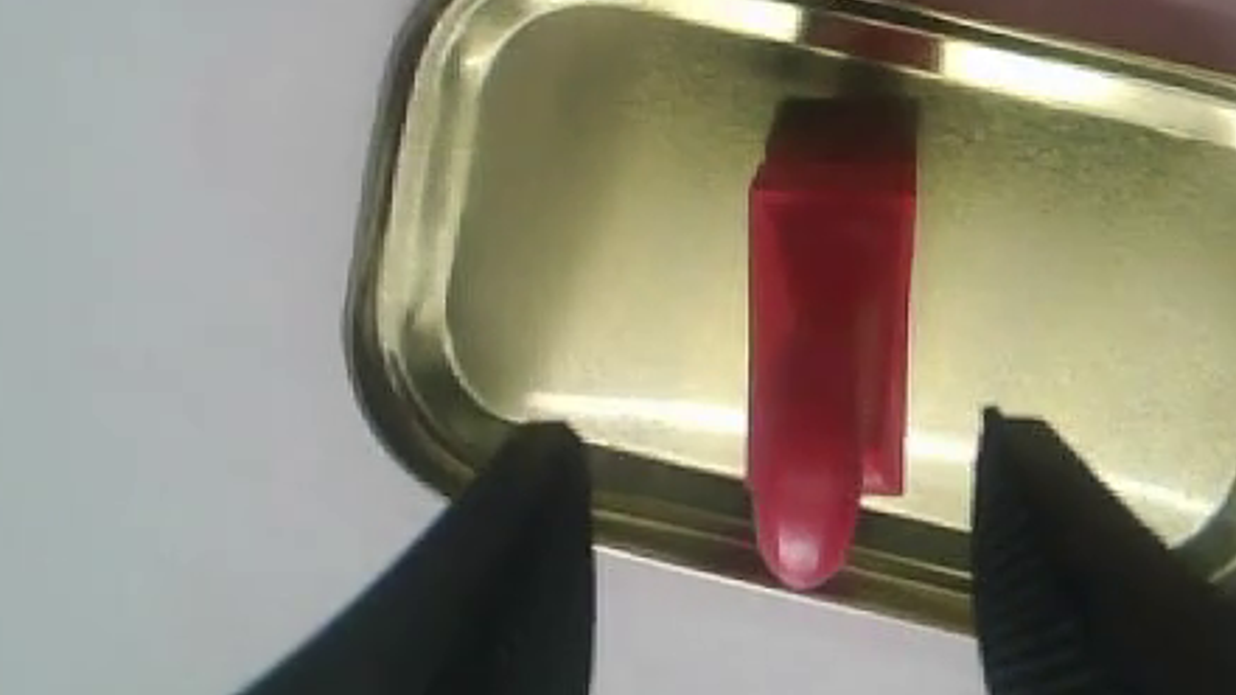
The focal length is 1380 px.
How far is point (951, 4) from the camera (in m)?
0.18
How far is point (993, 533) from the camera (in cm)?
10.8
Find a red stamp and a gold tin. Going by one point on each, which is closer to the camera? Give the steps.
Red stamp: at (836, 281), depth ≈ 16.7 cm
Gold tin: at (396, 250), depth ≈ 19.4 cm
Depths: 16.7 < 19.4
Closer to the camera: red stamp
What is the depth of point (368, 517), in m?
0.21
